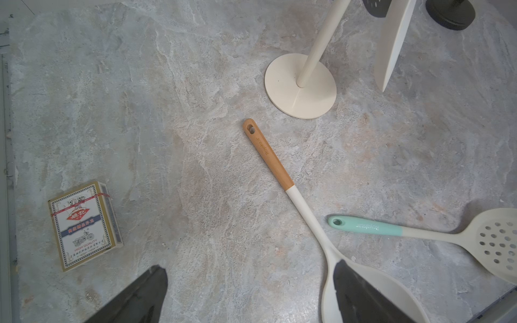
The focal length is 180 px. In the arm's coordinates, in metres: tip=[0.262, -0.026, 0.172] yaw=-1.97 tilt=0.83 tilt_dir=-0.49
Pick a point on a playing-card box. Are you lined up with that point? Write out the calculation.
Playing-card box: pixel (87, 231)
Where the gripper would land if it went straight down: (239, 252)
Error right in the picture ≈ -0.188 m
Error up in the picture ≈ 0.025 m
Picture right, in the arm's axes = (cos(yaw), sin(yaw)) = (cos(-1.97), sin(-1.97)) = (-0.389, -0.921)
Picture up, in the arm's axes = (-sin(yaw), cos(yaw)) = (0.921, -0.389)
Move = error right × picture right + error up × picture up = -0.188 × (-0.389, -0.921) + 0.025 × (0.921, -0.389) = (0.096, 0.163) m
New position = tip + move = (0.262, -0.026) + (0.096, 0.163) = (0.358, 0.137) m
Distance to move = √(0.096² + 0.163²) = 0.189 m
Lined up (within 0.02 m)? 0.189 ≥ 0.02, so no
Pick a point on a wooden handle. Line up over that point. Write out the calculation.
Wooden handle: pixel (250, 127)
Where the gripper would land if it went straight down: (239, 252)
Error right in the picture ≈ 0.013 m
Error up in the picture ≈ 0.175 m
Picture right, in the arm's axes = (cos(yaw), sin(yaw)) = (cos(-1.97), sin(-1.97)) = (-0.389, -0.921)
Picture up, in the arm's axes = (-sin(yaw), cos(yaw)) = (0.921, -0.389)
Move = error right × picture right + error up × picture up = 0.013 × (-0.389, -0.921) + 0.175 × (0.921, -0.389) = (0.156, -0.080) m
New position = tip + move = (0.262, -0.026) + (0.156, -0.080) = (0.418, -0.106) m
Distance to move = √(0.156² + (-0.080)²) = 0.175 m
Lined up already (within 0.02 m)? 0.175 ≥ 0.02, so no
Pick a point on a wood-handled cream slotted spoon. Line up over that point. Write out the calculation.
Wood-handled cream slotted spoon: pixel (394, 291)
Where the gripper would land if it went straight down: (239, 252)
Error right in the picture ≈ 0.217 m
Error up in the picture ≈ -0.049 m
Picture right, in the arm's axes = (cos(yaw), sin(yaw)) = (cos(-1.97), sin(-1.97)) = (-0.389, -0.921)
Picture up, in the arm's axes = (-sin(yaw), cos(yaw)) = (0.921, -0.389)
Move = error right × picture right + error up × picture up = 0.217 × (-0.389, -0.921) + (-0.049) × (0.921, -0.389) = (-0.130, -0.181) m
New position = tip + move = (0.262, -0.026) + (-0.130, -0.181) = (0.132, -0.207) m
Distance to move = √((-0.130)² + (-0.181)²) = 0.223 m
Lined up already (within 0.02 m)? 0.223 ≥ 0.02, so no
